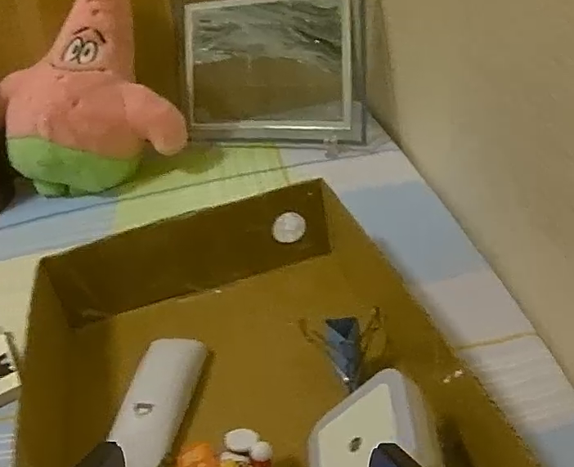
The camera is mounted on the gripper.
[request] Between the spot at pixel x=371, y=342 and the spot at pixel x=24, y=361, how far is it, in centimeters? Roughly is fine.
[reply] approx. 21 centimeters
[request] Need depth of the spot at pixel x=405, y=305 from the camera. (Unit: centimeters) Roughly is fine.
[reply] approx. 32 centimeters
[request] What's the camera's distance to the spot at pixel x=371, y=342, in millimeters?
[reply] approx. 372 millimeters
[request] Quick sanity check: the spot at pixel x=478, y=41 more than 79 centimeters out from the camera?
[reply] no
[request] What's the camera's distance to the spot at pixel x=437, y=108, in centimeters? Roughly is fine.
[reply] approx. 49 centimeters
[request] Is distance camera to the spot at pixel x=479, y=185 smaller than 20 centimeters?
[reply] no
